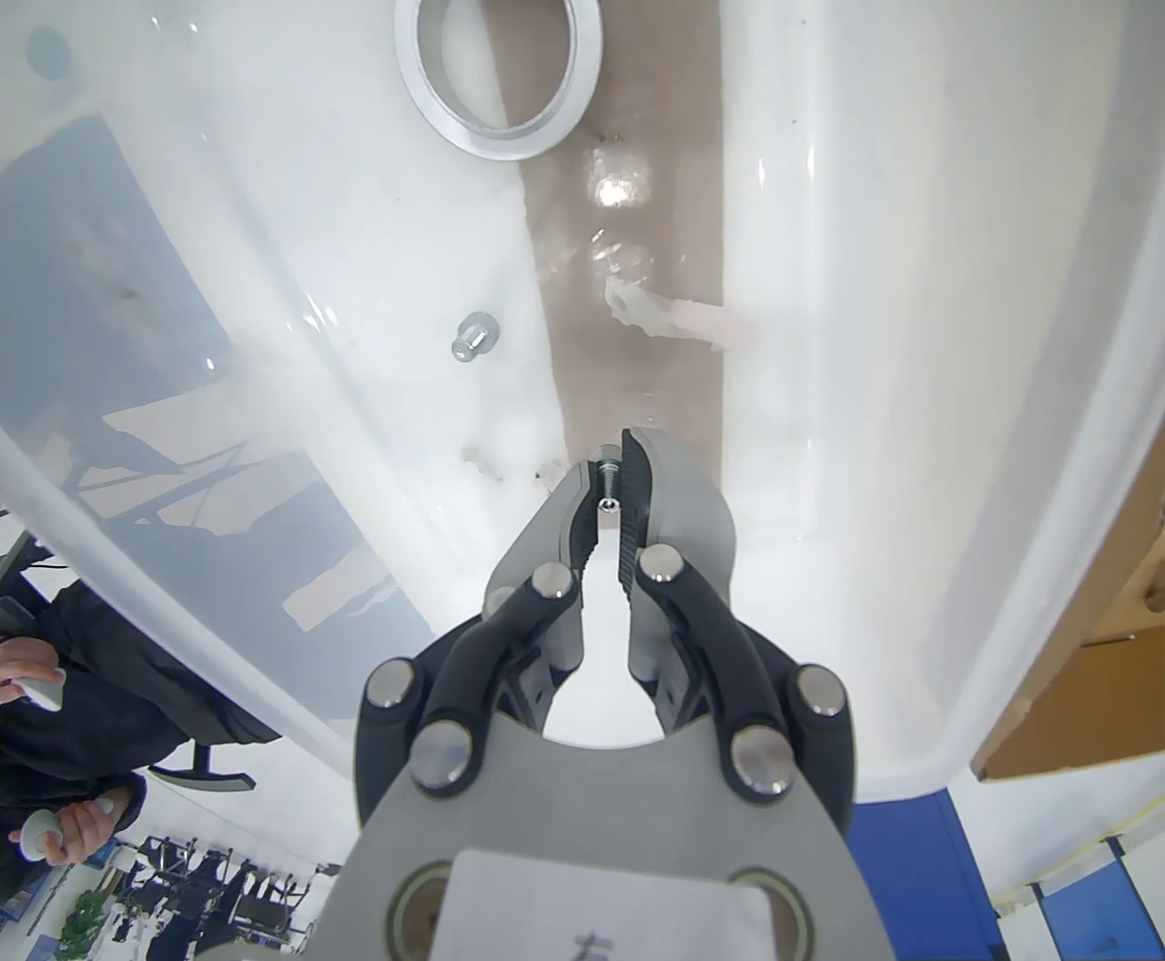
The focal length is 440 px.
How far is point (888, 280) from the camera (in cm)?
13.9
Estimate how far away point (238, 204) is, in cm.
12.8
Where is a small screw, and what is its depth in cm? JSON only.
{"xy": [609, 484], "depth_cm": 12.5}
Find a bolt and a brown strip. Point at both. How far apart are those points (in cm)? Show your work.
Bolt: at (476, 338), depth ≈ 14.4 cm
Brown strip: at (638, 227), depth ≈ 13.2 cm
Gap across the image ≈ 6.1 cm
Depth gap = 14.4 − 13.2 = 1.2 cm
Total distance = √(gap across the image² + depth gap²) = √(6.1² + 1.2²) = 6.2 cm
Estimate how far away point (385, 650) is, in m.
0.27
